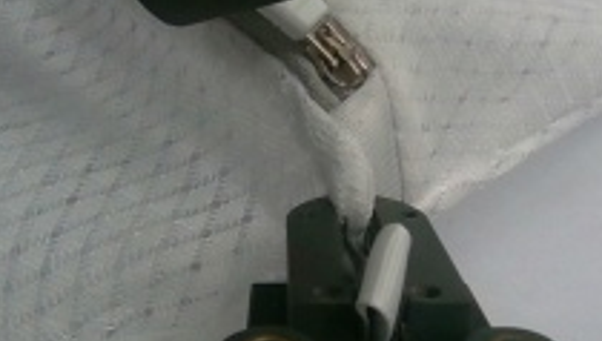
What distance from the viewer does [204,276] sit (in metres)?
0.124

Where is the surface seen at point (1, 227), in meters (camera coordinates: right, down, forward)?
(-0.058, 0.011, 0.119)

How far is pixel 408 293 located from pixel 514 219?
10.2 cm

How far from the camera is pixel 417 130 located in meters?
0.167

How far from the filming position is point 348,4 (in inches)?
6.99

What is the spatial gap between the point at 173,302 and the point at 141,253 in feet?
0.040

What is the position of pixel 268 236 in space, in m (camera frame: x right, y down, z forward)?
(-0.007, 0.014, 0.132)

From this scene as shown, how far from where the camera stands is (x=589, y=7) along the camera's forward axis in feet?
0.667

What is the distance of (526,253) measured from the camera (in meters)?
0.164

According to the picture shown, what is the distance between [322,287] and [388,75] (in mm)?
101

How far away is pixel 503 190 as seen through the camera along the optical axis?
17.0cm

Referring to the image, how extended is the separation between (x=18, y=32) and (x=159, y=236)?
0.193 ft

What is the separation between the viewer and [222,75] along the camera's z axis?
14.7 centimetres

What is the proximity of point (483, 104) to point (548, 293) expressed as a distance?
0.054 meters

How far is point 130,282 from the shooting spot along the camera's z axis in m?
0.119

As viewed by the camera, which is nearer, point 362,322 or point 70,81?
point 362,322

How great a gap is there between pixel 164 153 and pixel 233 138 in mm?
16

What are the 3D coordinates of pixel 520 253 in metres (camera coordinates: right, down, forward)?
(0.058, 0.022, 0.163)

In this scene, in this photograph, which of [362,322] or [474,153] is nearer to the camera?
[362,322]

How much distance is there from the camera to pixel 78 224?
0.407ft
